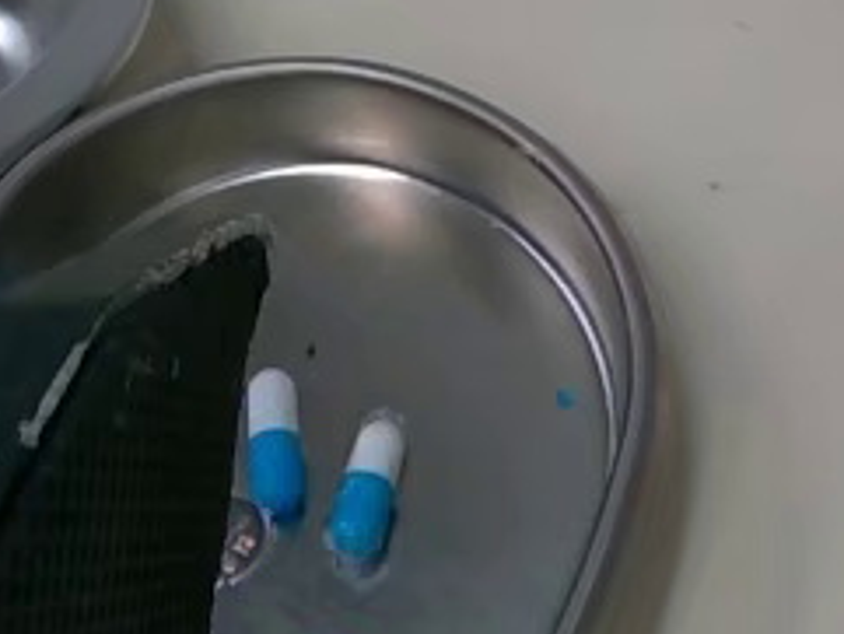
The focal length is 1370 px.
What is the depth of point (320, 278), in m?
0.218
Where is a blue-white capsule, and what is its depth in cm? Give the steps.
Position in the image: (358, 523)
Edge pixels: (348, 557), (395, 417)
Span in the image = √((395 - 348)² + (557 - 417)²) = 148 px
True span ≈ 2.1 cm
Distance from the camera = focal length × true span / span in the image = 1370 × 2.1 / 148 = 19.4 cm
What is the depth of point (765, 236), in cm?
22.7
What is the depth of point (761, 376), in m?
0.208
